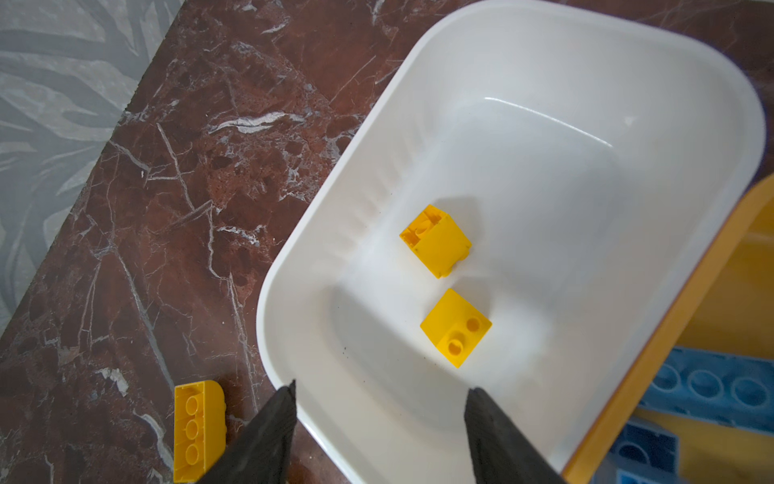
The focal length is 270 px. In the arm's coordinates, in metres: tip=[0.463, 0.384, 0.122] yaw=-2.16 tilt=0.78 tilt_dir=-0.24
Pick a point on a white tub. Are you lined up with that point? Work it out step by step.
White tub: pixel (568, 125)
Going straight down, the gripper lands at: (421, 359)
Error right in the image ≈ 0.108 m
Error up in the image ≈ 0.143 m
Image right, in the arm's axes = (cos(yaw), sin(yaw)) = (cos(-2.16), sin(-2.16)) = (-0.556, -0.831)
Image up, in the arm's axes = (-sin(yaw), cos(yaw)) = (0.831, -0.556)
Move = error right · image right + error up · image up = 0.108 · (-0.556, -0.831) + 0.143 · (0.831, -0.556) = (0.059, -0.169) m
Goal = tip + move = (0.463, 0.384) + (0.059, -0.169) = (0.522, 0.215) m
Distance to move = √(0.059² + (-0.169)²) = 0.179 m
Lined up (within 0.02 m)? 0.179 ≥ 0.02, so no
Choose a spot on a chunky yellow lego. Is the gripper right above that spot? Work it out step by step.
Chunky yellow lego: pixel (455, 326)
Going straight down, the gripper lands at: (421, 359)
Error right in the image ≈ 0.026 m
Error up in the image ≈ 0.021 m
Image right, in the arm's axes = (cos(yaw), sin(yaw)) = (cos(-2.16), sin(-2.16)) = (-0.556, -0.831)
Image up, in the arm's axes = (-sin(yaw), cos(yaw)) = (0.831, -0.556)
Move = error right · image right + error up · image up = 0.026 · (-0.556, -0.831) + 0.021 · (0.831, -0.556) = (0.003, -0.033) m
Goal = tip + move = (0.463, 0.384) + (0.003, -0.033) = (0.466, 0.351) m
Distance to move = √(0.003² + (-0.033)²) = 0.033 m
Lined up (within 0.02 m)? 0.033 ≥ 0.02, so no
